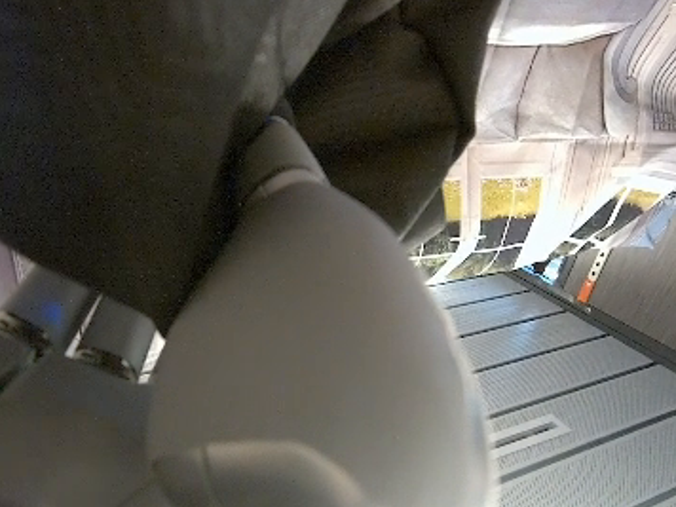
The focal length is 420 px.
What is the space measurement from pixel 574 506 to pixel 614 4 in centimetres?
127.3

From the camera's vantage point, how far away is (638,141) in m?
1.007

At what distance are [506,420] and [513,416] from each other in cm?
4.3

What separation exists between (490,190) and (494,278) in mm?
1897

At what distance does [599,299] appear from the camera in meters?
2.397

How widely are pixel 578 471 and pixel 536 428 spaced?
0.170 meters

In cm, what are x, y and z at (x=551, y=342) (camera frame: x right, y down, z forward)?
(92.5, 38.6, 221.0)

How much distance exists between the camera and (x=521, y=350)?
6.944 ft

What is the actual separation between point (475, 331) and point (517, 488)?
2.610ft

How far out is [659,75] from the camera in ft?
3.296

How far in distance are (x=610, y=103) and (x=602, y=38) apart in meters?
0.112

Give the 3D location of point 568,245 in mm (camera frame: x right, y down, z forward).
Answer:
(485, -10, 1098)

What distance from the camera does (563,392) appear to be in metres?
1.928

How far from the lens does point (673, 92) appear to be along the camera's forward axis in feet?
3.399

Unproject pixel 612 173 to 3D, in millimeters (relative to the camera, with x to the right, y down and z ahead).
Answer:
(513, -139, 1006)

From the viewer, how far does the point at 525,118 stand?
2.974 feet

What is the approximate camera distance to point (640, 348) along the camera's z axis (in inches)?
89.08

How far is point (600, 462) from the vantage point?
5.391ft
